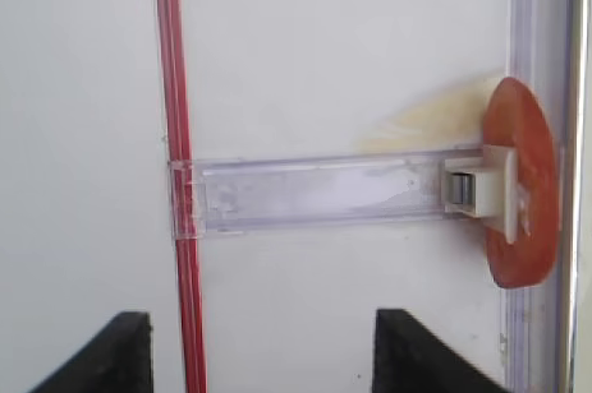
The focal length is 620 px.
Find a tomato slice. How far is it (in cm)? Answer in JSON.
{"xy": [515, 123], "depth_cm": 25.9}
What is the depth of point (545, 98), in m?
0.30
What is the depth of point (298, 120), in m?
0.30
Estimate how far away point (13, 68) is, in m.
0.30
